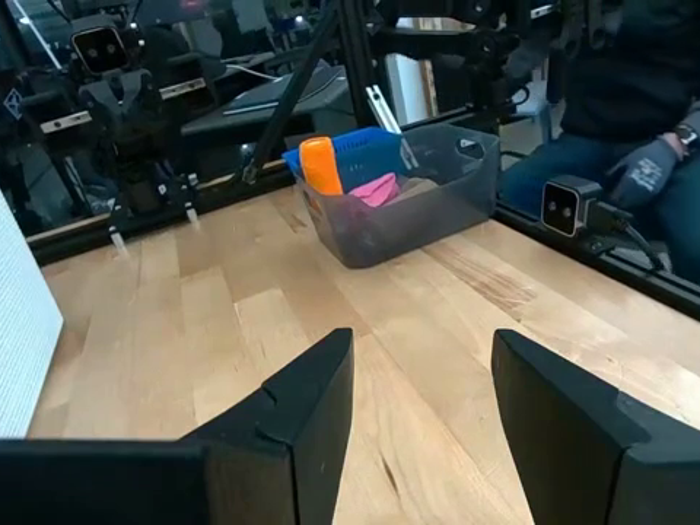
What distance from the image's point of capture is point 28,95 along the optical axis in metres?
0.516

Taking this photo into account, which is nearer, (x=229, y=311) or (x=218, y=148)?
(x=229, y=311)

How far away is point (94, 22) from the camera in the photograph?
1.670ft

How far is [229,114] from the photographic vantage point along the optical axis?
2.439 feet

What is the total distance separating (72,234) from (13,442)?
0.688 metres

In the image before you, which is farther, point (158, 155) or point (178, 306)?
point (158, 155)

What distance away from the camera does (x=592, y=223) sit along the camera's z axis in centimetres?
37.6

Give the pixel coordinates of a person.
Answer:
[693,102]

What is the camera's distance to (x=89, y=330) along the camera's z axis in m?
0.442

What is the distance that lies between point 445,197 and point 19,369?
0.365m

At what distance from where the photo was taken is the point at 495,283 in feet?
1.228

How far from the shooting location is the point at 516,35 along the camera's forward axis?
633 millimetres

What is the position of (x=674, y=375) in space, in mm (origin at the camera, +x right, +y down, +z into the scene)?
(183, 64, 254)

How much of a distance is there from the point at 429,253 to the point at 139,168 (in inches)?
16.73

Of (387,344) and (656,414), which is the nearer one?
(656,414)

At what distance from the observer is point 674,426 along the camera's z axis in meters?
0.061

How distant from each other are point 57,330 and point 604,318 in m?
0.442

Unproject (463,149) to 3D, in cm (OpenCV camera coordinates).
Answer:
(12.3, -12.2, 50.6)
